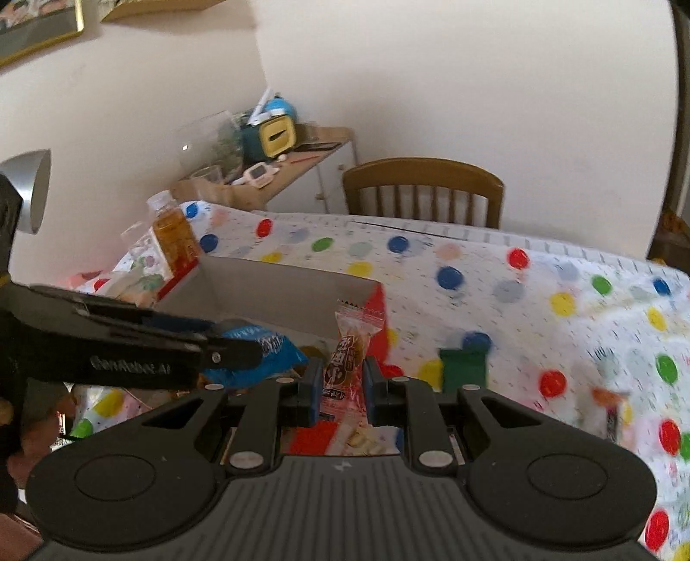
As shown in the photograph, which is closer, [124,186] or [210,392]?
[210,392]

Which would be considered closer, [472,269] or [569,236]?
[472,269]

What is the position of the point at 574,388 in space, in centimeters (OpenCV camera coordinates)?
(25.8, 11.1, 27.9)

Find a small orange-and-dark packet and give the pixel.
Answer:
[610,408]

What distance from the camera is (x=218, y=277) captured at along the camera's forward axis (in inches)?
16.92

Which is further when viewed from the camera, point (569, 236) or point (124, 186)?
point (569, 236)

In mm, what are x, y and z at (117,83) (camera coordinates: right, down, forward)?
(-604, -551, 582)

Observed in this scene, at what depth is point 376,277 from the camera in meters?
0.489

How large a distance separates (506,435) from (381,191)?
88.6 centimetres

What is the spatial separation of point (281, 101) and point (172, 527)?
128.7 centimetres

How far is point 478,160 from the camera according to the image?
3.310 ft

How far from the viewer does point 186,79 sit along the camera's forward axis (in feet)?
2.557

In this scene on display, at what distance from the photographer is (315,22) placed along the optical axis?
87.9 centimetres

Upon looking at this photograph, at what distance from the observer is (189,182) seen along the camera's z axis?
0.805m

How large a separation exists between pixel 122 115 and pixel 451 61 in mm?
1005

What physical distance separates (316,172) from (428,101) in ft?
1.545

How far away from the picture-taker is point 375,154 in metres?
1.159

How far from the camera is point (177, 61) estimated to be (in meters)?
0.727
